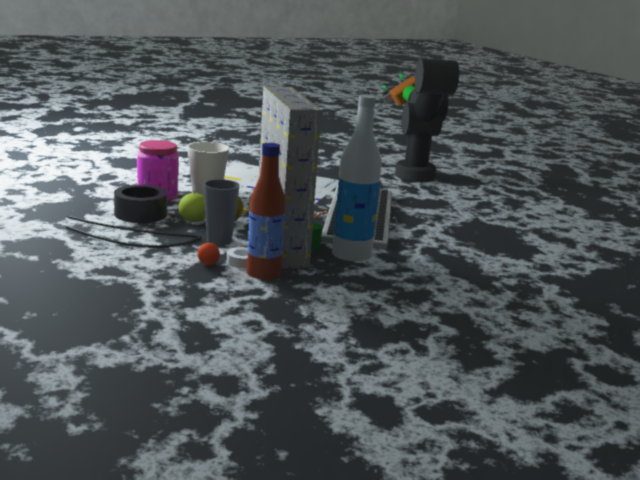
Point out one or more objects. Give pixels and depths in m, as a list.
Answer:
- box (296, 165): 1.394 m

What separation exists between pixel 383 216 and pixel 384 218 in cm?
1.3

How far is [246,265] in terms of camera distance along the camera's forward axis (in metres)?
1.446

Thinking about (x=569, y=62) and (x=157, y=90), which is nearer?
(x=157, y=90)

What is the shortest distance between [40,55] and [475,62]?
2154 mm

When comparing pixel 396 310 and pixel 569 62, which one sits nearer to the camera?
pixel 396 310

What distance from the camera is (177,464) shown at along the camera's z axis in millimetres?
909

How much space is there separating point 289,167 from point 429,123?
710 millimetres

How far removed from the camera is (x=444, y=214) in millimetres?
1822

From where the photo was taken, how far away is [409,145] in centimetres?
204.6

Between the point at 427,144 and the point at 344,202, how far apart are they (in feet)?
2.021

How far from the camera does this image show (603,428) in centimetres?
104.6

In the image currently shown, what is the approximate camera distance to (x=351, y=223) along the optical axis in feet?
4.899

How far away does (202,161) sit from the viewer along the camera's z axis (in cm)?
174.7

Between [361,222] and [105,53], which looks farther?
[105,53]

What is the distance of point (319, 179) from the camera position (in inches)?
78.90

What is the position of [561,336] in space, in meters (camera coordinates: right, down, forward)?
(0.381, 0.152, 1.288)

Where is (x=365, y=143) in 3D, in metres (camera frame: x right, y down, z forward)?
(0.081, -0.172, 1.455)
